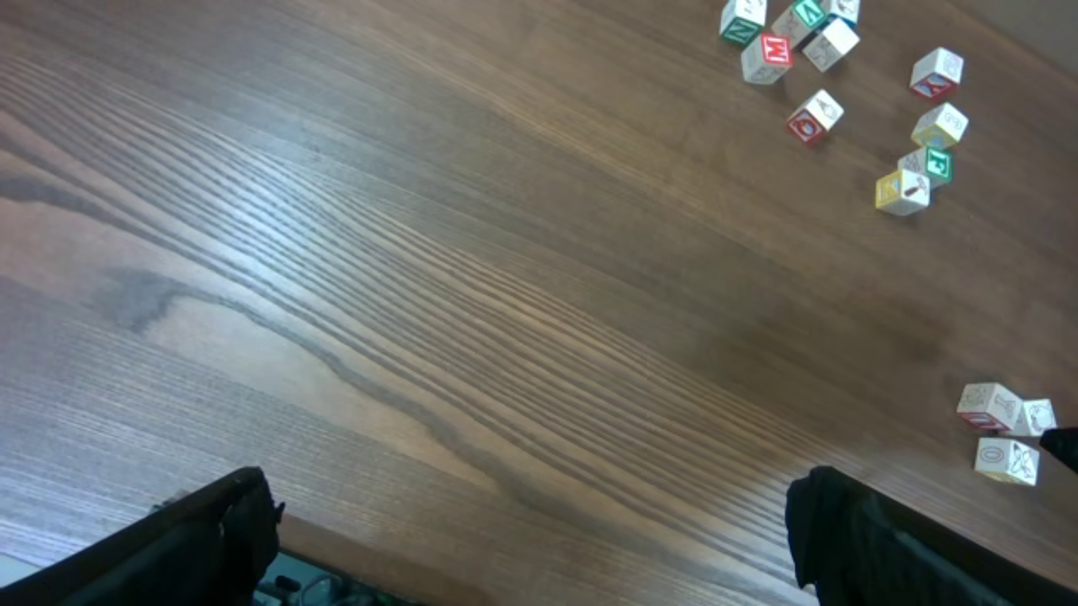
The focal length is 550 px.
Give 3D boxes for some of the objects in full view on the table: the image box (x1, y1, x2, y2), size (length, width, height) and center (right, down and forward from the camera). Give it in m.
- white letter cube: [741, 34, 793, 84]; [0.033, 0.032, 0.028]; [0.206, -0.221, 0.497] m
- white letter cube: [787, 89, 844, 145]; [0.032, 0.031, 0.027]; [0.250, -0.168, 0.496] m

